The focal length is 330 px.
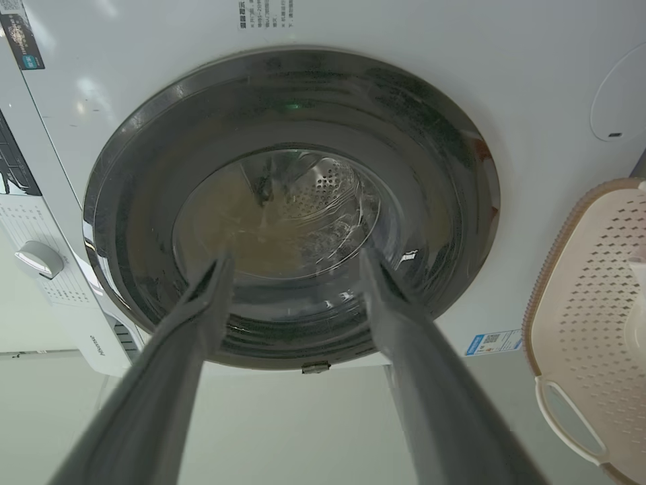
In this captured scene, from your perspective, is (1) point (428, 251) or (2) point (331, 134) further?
(1) point (428, 251)

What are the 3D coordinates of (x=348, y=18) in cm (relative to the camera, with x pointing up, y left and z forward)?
(19.8, -2.2, 29.0)

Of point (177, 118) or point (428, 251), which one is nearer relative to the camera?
point (177, 118)

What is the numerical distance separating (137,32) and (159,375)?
0.32 meters

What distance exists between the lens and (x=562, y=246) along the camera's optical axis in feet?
1.42

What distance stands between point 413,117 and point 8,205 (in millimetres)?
471

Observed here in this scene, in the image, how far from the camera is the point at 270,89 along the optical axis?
266 millimetres

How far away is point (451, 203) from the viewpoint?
0.39 meters

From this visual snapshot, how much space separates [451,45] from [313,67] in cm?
14.1

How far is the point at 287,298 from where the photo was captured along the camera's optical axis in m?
0.53

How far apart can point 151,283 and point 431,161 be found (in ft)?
1.18

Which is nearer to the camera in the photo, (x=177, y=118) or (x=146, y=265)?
(x=177, y=118)

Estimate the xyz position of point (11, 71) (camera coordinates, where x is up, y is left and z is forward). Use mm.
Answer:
(163, 296, 275)

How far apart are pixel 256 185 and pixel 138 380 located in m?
0.36

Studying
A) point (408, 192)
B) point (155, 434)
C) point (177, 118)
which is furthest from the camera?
point (408, 192)

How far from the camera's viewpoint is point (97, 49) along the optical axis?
0.27 m

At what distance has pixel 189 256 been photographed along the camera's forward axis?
42.0 cm

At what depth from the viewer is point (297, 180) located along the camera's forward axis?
1.352 ft

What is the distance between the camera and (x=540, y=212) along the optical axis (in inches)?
18.55

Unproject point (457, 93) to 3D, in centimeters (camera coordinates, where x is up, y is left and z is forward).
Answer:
(15.4, -13.8, 35.0)

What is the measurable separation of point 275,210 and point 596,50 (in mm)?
396

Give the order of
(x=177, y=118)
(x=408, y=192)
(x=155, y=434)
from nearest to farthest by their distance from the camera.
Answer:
(x=155, y=434) → (x=177, y=118) → (x=408, y=192)

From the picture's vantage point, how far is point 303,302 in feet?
1.77
